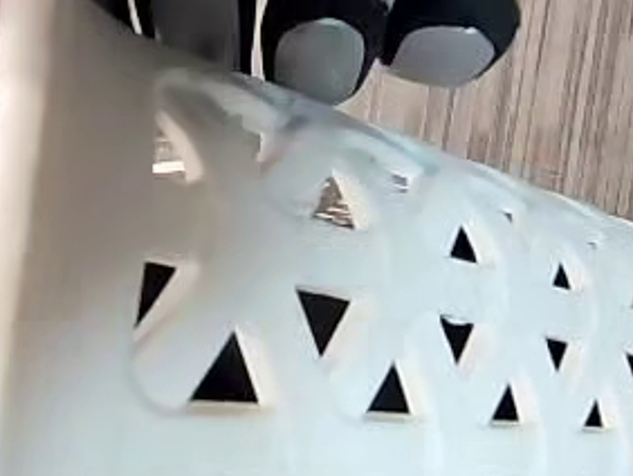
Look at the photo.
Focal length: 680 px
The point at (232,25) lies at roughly 4.0 inches from the camera.
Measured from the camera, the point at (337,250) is 3.2 inches away.
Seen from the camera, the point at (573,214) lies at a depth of 4.9 inches.
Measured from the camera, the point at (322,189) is 3.3 inches away.
